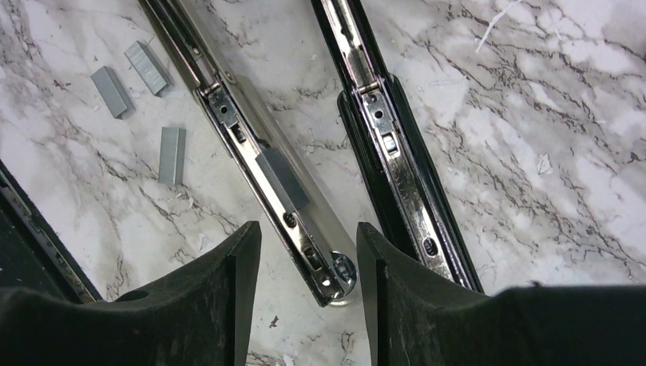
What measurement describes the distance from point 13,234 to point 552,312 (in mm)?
338

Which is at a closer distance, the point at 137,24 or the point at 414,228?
the point at 414,228

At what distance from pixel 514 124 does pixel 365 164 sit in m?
0.084

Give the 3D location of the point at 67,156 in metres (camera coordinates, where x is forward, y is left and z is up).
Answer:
(0.242, 0.181, 0.019)

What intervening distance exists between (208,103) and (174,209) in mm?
79

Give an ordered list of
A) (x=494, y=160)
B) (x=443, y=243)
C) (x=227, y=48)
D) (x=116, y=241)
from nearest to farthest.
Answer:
(x=443, y=243) < (x=494, y=160) < (x=227, y=48) < (x=116, y=241)

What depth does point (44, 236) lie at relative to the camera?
25.1 cm

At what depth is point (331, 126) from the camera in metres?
0.207

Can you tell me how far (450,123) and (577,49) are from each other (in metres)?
0.074

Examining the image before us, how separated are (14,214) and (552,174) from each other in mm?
363

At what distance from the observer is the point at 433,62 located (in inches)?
7.69

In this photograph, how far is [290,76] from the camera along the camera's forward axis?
211mm

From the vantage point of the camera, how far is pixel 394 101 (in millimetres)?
173

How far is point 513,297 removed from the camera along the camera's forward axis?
35mm

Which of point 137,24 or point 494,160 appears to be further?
point 137,24

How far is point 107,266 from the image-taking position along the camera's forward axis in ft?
0.788

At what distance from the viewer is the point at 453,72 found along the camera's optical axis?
19.4 cm

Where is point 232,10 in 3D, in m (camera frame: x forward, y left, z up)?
(0.215, 0.056, 0.107)

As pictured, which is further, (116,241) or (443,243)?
(116,241)

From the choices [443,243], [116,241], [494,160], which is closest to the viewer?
[443,243]

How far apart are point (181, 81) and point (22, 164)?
0.459 feet

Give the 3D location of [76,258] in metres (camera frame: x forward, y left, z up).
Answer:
(0.245, 0.177, -0.054)

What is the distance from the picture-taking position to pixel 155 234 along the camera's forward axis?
232 mm
